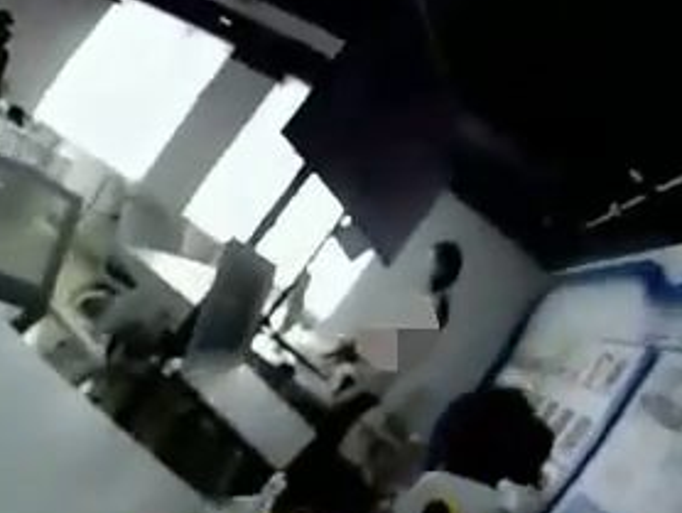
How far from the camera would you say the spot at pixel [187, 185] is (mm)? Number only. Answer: 4605
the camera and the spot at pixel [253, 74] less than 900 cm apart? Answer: Yes
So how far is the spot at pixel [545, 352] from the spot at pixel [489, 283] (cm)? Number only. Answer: 108.7
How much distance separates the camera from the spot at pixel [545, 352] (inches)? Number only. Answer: 135.5
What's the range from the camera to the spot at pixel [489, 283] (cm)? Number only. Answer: 443.2
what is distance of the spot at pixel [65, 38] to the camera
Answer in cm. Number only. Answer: 467.7
